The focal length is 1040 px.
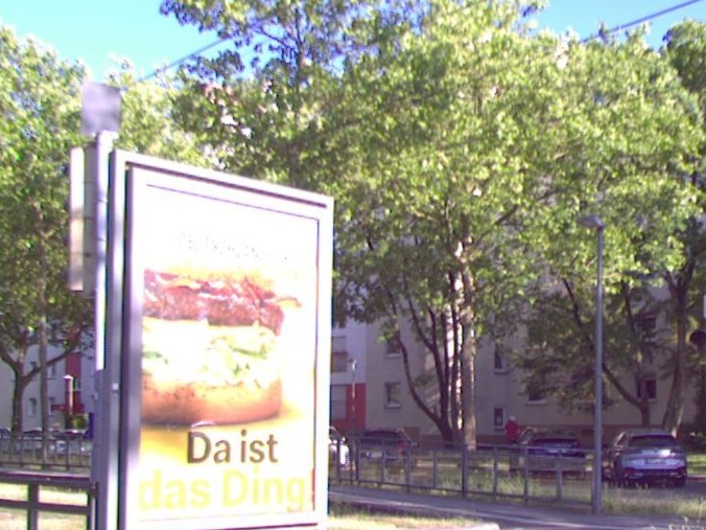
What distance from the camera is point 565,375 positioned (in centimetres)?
4555

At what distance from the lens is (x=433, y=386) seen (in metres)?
50.9

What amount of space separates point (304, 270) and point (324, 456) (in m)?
1.08

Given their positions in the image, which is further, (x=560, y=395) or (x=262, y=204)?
(x=560, y=395)

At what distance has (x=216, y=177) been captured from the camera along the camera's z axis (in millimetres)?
5990

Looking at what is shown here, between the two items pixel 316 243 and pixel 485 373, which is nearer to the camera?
pixel 316 243

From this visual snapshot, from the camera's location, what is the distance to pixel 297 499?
19.9ft

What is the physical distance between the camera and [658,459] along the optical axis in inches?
975

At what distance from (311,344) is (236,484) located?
3.10ft

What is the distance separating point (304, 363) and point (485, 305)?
30471 mm

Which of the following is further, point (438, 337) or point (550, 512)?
point (438, 337)

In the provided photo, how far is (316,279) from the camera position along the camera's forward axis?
6323 millimetres

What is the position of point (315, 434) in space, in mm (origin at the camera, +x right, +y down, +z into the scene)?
(-218, 972, 6144)

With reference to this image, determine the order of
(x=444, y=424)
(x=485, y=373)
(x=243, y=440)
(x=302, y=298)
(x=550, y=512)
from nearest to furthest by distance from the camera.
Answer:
(x=243, y=440)
(x=302, y=298)
(x=550, y=512)
(x=444, y=424)
(x=485, y=373)

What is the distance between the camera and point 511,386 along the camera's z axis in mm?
52815

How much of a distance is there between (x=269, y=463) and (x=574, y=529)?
895 centimetres

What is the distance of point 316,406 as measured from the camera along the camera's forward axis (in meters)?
6.17

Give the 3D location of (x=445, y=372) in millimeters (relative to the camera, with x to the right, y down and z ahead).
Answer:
(4044, 4561, 45064)

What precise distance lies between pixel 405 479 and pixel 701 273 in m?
24.7

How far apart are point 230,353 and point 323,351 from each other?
656 mm

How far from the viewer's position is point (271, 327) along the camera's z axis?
6.11 metres

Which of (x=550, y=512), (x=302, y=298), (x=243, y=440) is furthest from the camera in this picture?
(x=550, y=512)

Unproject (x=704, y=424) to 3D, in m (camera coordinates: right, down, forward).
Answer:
(15.11, 6.61, 43.18)
